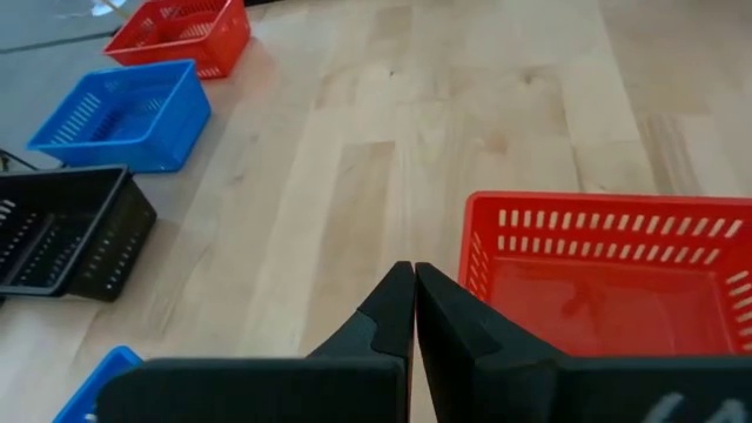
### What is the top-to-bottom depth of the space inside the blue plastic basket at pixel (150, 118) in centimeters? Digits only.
4.9

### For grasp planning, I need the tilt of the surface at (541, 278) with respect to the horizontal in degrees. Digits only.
0

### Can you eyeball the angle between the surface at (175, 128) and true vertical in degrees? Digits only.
12

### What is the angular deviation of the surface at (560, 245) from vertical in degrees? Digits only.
11

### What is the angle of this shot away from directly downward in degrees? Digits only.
36

